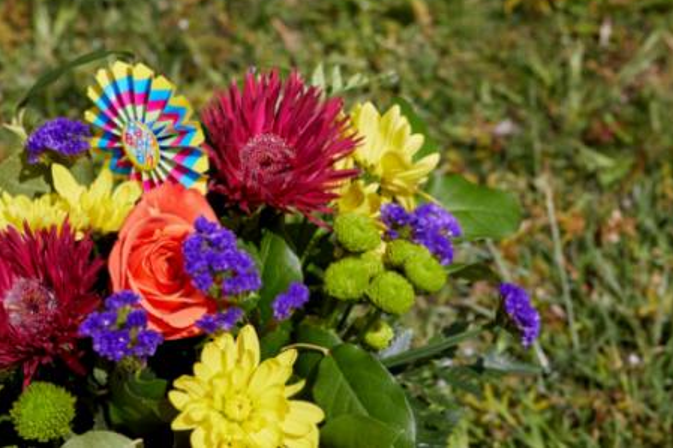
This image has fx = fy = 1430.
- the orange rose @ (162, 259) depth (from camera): 60 centimetres.
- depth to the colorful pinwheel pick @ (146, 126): 64 centimetres.
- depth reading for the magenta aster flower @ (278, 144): 63 centimetres.
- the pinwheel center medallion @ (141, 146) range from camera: 63 centimetres.
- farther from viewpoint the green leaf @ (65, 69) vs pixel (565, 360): Pixel (565, 360).
